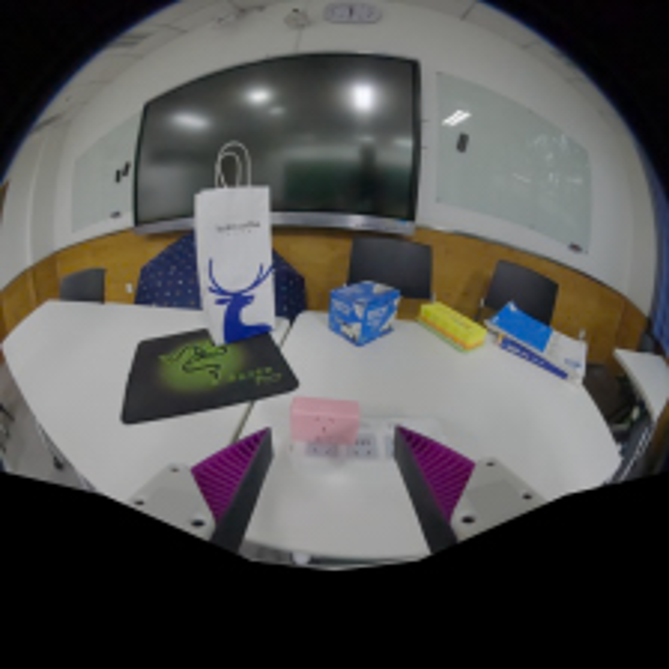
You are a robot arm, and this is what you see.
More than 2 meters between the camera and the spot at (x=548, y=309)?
nope
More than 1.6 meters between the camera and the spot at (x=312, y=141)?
nope
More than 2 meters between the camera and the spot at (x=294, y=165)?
nope
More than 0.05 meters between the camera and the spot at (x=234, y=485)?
yep
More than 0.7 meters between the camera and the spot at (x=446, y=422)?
nope
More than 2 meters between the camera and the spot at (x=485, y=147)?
nope
